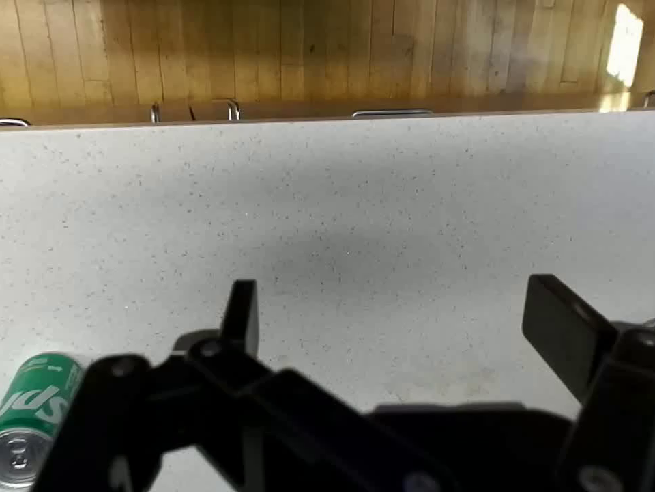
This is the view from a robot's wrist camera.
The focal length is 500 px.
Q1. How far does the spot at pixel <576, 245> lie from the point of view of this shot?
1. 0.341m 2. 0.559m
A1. 2

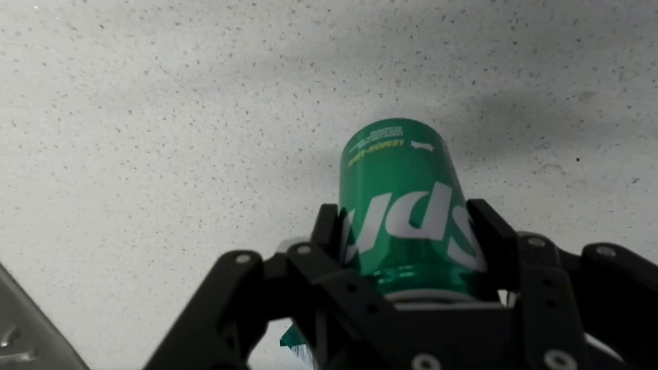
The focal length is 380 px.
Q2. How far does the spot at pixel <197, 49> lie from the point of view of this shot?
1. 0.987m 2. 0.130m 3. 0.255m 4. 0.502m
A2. 3

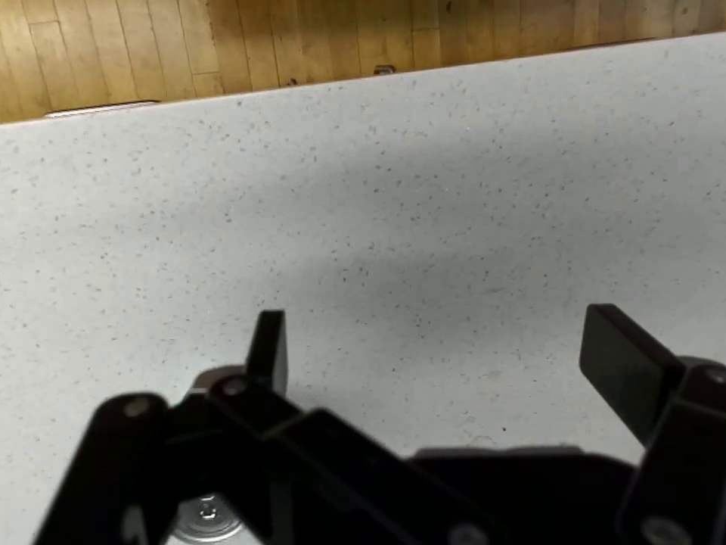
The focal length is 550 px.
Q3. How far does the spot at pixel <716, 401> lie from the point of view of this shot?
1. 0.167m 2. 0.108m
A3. 2

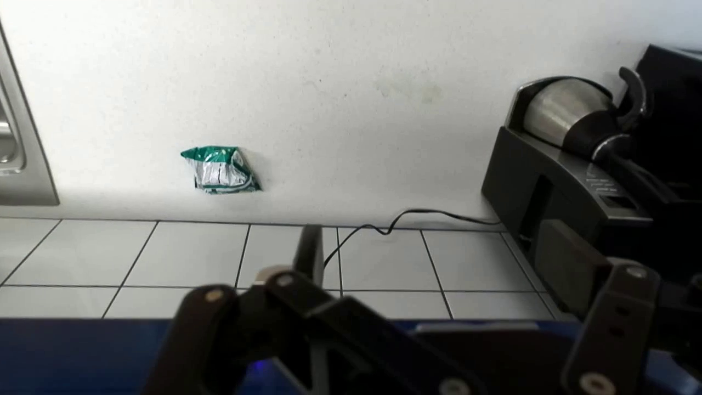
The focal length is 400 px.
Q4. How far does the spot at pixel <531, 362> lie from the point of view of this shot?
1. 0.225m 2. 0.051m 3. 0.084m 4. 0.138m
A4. 3

